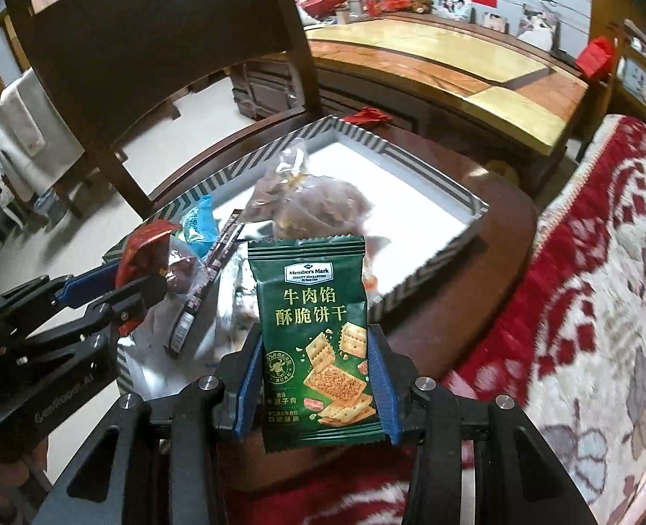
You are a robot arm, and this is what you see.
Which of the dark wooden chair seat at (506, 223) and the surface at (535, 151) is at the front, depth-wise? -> The dark wooden chair seat at (506, 223).
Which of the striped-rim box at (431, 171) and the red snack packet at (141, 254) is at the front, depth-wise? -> The red snack packet.
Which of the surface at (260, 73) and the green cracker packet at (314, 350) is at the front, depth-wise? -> The green cracker packet at (314, 350).
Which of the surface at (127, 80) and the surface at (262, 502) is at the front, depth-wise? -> The surface at (262, 502).
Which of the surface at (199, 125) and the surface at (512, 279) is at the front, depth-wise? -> The surface at (512, 279).
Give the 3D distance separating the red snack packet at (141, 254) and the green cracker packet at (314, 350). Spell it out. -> Eleven centimetres.
